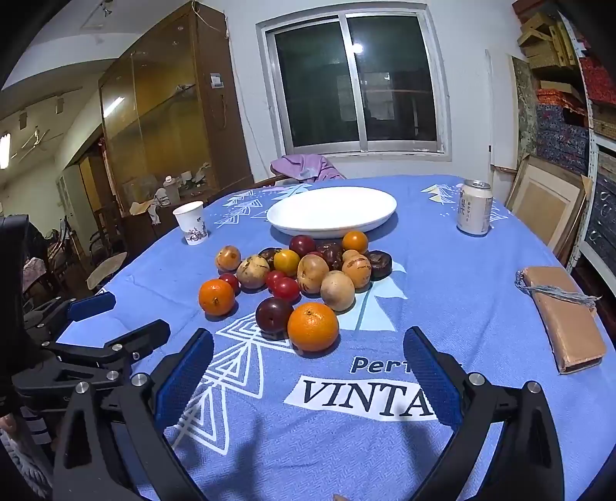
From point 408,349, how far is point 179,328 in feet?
0.891

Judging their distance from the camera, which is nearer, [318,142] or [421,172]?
[421,172]

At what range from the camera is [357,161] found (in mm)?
1429

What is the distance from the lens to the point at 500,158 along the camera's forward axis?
1.046 meters

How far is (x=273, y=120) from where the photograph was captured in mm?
1418

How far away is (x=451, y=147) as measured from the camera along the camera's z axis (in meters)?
1.182

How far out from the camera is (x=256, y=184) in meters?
1.313

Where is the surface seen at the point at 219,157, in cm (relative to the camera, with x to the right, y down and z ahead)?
(-54.7, -63.8, 126.3)

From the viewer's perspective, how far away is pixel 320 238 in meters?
0.380

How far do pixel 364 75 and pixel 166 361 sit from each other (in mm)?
1734

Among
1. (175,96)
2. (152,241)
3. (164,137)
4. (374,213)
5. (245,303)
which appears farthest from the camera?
(152,241)

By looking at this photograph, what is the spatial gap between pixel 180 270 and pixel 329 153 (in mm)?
1452

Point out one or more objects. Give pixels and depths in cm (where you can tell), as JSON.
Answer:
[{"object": "plum", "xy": [274, 314], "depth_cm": 22.7}, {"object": "wide white plate", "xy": [331, 212], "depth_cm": 49.8}, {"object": "drink can", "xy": [474, 208], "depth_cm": 32.3}, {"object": "paper cup", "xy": [191, 222], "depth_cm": 46.3}, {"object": "brown wrapped packet", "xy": [562, 316]}]

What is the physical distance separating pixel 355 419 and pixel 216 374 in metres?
0.137

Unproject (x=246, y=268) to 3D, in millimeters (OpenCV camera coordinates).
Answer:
(-82, 8, 304)

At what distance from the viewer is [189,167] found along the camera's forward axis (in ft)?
4.308

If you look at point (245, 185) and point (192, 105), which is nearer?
point (192, 105)

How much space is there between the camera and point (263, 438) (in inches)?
5.48
